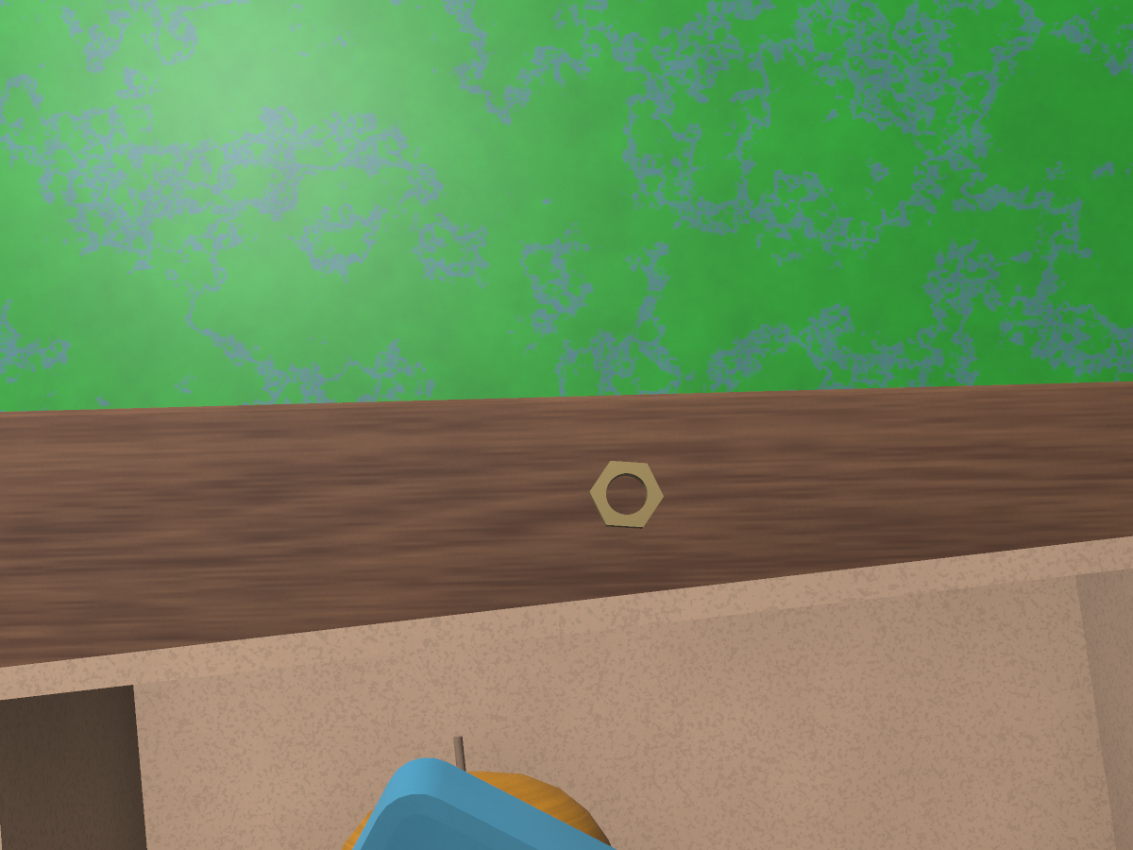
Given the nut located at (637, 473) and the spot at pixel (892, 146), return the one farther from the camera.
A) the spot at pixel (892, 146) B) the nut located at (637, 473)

A

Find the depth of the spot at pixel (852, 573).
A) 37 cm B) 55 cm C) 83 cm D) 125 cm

A

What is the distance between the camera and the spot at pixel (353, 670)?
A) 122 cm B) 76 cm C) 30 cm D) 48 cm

D

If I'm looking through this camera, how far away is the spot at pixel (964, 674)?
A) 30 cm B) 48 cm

B

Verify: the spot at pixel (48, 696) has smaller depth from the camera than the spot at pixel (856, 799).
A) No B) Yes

B

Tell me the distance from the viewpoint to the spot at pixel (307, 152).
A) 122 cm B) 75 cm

A

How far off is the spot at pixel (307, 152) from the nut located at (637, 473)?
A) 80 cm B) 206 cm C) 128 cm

A

